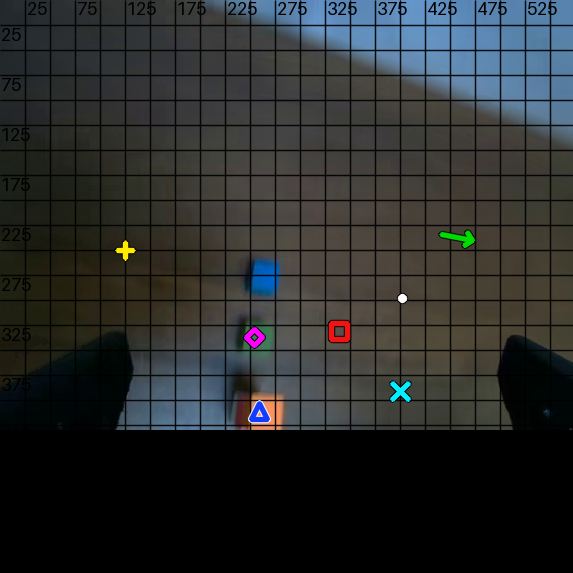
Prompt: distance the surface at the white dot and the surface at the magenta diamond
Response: approx. 20.5cm

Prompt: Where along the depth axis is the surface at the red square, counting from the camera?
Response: approx. 43.2cm

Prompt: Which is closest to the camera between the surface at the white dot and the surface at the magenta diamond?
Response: the surface at the magenta diamond

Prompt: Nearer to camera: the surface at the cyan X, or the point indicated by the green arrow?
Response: the surface at the cyan X

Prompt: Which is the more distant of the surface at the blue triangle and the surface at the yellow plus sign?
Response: the surface at the yellow plus sign

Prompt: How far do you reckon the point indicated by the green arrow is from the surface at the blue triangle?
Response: approx. 40.2cm

